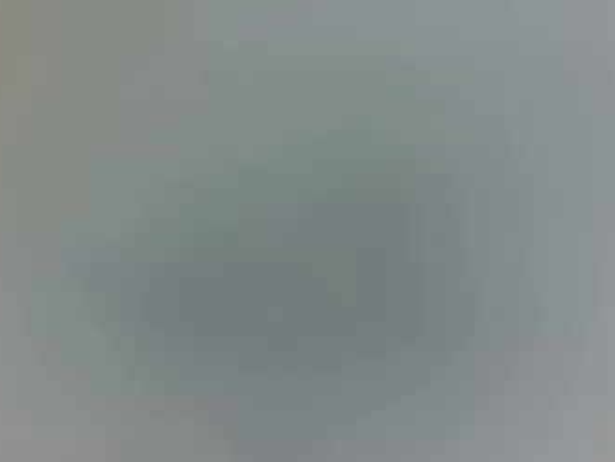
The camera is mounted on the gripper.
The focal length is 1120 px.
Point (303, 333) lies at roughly 44 centimeters from the camera.
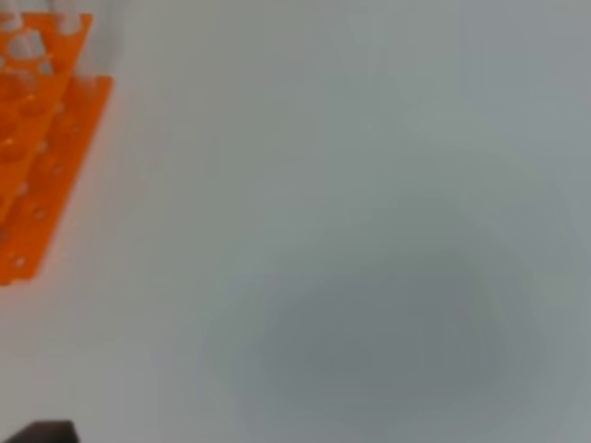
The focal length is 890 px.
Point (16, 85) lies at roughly 53 centimeters from the camera.
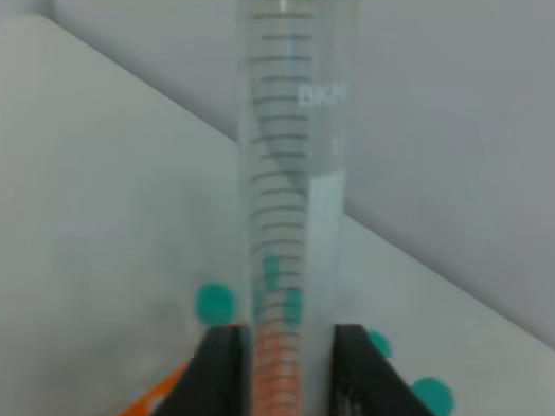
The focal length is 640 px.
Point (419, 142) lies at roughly 52 centimeters from the camera.
